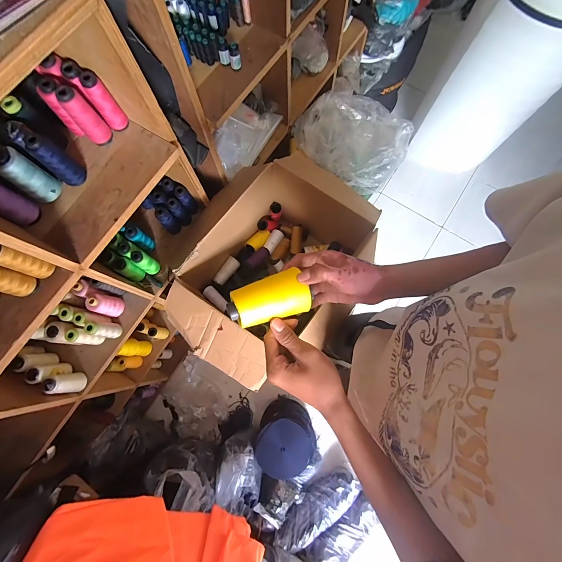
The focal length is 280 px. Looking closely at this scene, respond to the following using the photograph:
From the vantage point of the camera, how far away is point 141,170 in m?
0.612

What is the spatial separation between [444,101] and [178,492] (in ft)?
6.252

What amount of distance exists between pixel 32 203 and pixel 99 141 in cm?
18.5

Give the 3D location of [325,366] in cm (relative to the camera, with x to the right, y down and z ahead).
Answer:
(5.4, 10.4, 34.4)

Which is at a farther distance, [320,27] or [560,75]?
[560,75]

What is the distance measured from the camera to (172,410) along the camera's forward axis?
1.355 metres

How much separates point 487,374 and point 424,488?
0.458 feet

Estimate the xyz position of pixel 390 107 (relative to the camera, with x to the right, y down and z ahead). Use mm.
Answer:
(677, -1069, 1742)

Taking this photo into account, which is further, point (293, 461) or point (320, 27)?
point (293, 461)

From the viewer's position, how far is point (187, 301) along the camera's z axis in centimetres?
73.2

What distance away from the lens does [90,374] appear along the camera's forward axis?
0.815 meters

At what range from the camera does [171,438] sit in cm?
129.0

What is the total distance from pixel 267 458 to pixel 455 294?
108.8 centimetres

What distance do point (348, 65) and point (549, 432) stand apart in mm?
1560

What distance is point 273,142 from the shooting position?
1.012 metres

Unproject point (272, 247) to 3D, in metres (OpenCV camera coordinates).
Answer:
(-0.033, -0.123, 1.041)

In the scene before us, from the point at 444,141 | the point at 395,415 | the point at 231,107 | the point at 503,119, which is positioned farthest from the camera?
the point at 444,141

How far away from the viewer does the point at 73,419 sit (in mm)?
973

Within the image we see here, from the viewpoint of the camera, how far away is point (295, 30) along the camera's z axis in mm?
759

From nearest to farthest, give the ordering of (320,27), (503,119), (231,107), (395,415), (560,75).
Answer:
(395,415) < (231,107) < (320,27) < (560,75) < (503,119)

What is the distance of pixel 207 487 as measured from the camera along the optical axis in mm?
1055

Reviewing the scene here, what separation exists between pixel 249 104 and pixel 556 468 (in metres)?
1.064
